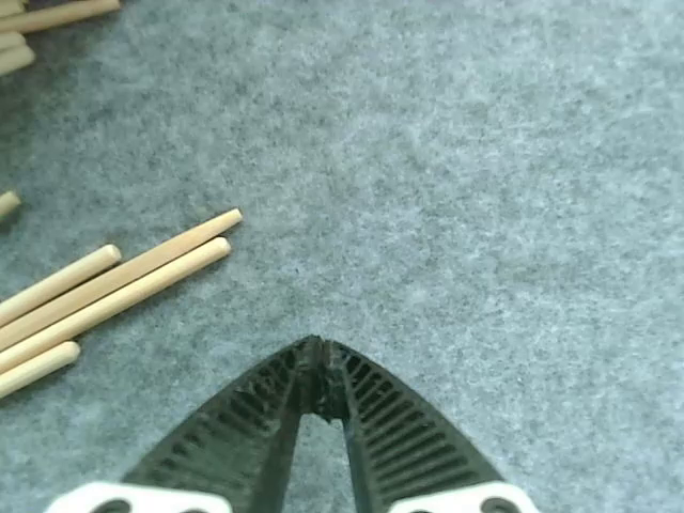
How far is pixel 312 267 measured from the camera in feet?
0.465

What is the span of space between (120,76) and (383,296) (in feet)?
0.353

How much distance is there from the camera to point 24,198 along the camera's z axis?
0.146 m

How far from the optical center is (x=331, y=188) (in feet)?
0.477

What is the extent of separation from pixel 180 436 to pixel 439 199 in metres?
0.096

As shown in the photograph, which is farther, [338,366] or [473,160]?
[473,160]

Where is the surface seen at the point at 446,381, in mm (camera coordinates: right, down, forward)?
(26, 35, 136)

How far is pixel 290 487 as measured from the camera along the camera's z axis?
13.1cm

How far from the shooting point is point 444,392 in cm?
13.6

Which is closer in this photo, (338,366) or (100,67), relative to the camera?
(338,366)

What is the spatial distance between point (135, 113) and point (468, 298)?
117mm

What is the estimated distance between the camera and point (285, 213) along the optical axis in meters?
0.144

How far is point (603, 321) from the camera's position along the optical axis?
138mm

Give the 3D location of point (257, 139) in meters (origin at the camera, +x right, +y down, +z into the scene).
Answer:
(-0.030, -0.036, 0.149)

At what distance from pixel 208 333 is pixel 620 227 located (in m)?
0.124

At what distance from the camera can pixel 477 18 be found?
15.4 cm

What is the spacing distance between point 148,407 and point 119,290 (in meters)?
0.034

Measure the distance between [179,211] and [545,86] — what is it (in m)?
0.119

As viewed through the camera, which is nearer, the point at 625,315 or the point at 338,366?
the point at 338,366

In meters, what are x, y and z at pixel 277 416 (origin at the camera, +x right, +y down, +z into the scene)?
(-0.014, 0.029, 0.089)

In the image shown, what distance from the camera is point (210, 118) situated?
5.90 inches
